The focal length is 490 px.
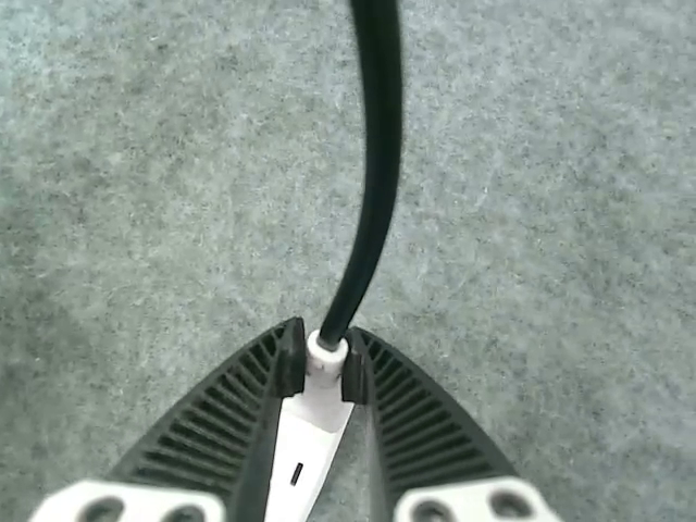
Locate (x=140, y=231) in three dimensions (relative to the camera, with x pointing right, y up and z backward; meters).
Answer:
(-0.083, 0.012, -0.187)

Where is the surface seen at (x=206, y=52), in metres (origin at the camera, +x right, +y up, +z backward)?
(-0.065, 0.089, -0.209)

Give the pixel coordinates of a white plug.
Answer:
(312, 418)

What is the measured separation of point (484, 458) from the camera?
8.5 centimetres

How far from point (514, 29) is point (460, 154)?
0.067 m

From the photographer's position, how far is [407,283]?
185 mm

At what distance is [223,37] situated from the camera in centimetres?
21.1

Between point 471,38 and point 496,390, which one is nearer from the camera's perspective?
point 496,390

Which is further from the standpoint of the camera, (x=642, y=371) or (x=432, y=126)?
(x=432, y=126)

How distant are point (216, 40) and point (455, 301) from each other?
0.149m

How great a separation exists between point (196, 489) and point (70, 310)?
0.421ft

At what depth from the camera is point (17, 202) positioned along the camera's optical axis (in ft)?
0.616

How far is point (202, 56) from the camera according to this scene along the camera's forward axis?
0.208 meters

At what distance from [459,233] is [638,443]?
9.7 cm

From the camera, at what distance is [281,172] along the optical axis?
0.195 m

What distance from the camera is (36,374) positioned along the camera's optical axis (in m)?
0.171

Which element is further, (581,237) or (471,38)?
(471,38)

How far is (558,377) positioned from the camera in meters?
0.178
